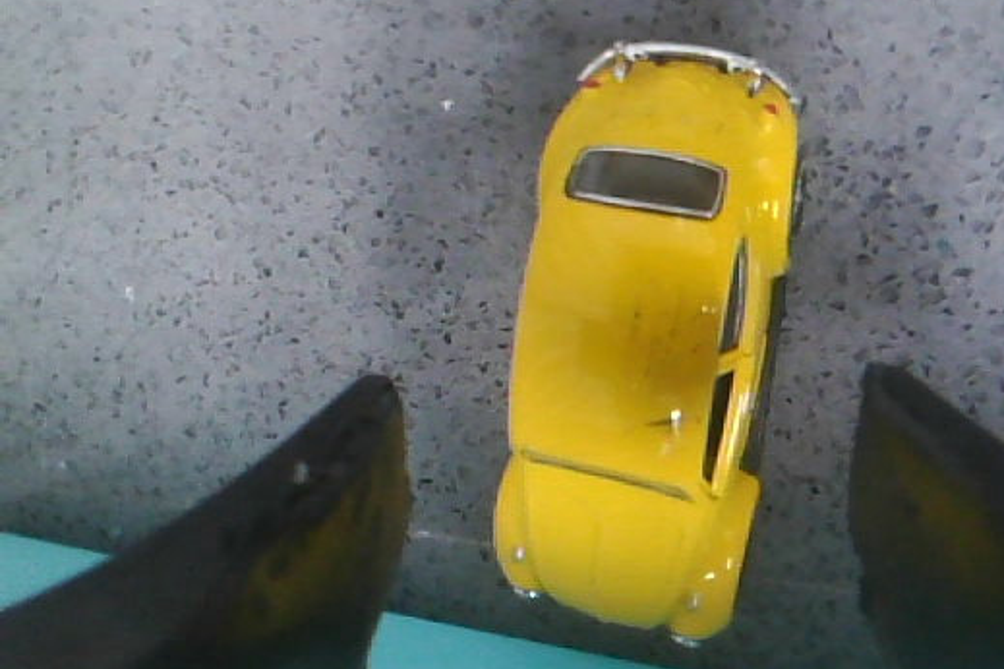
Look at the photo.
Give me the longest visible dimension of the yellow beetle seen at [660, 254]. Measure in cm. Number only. 9.7
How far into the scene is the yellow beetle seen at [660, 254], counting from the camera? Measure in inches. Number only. 5.5
